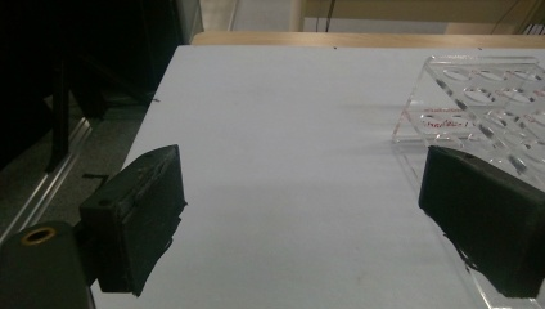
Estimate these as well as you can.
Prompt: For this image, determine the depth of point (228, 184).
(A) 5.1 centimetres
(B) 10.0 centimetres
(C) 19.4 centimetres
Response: (C) 19.4 centimetres

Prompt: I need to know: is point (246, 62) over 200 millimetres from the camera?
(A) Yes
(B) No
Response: (A) Yes

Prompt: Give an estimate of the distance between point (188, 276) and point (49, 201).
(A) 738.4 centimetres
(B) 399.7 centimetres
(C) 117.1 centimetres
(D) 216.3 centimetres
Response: (C) 117.1 centimetres

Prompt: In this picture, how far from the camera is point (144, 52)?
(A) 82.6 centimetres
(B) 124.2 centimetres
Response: (B) 124.2 centimetres

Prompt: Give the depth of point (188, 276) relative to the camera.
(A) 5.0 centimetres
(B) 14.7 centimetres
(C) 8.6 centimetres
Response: (B) 14.7 centimetres

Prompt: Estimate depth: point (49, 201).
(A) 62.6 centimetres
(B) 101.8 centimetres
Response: (B) 101.8 centimetres

